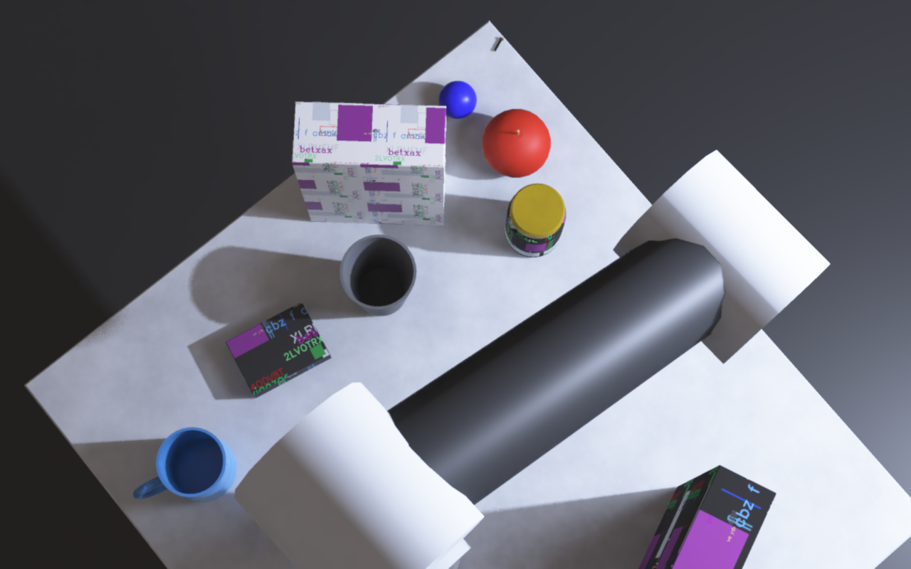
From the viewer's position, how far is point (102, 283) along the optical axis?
2478mm

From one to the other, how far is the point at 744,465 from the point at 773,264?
2.159ft

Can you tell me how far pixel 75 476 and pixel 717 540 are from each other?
1.311 metres

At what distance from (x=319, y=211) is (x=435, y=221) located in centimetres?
12.9

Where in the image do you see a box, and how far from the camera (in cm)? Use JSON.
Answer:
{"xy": [371, 162], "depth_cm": 150.1}

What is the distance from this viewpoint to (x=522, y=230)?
1.631m

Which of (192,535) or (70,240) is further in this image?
(70,240)

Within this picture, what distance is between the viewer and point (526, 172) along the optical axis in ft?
5.576

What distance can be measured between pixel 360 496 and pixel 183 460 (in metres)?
0.804

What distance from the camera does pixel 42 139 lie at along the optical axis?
8.289 ft

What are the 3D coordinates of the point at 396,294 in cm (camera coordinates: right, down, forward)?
(-6.5, 1.1, 171.0)

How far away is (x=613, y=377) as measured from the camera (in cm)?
101.5

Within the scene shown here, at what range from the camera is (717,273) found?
106.2 cm

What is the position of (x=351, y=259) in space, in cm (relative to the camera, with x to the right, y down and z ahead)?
(-11.0, -2.7, 164.1)

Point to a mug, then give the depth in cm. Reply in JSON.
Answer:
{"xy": [191, 467], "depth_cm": 166.9}

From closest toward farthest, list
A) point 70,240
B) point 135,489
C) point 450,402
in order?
point 450,402 < point 135,489 < point 70,240

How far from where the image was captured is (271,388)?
1.683 meters

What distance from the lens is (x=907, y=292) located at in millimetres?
2488

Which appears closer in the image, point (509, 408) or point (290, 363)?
point (509, 408)
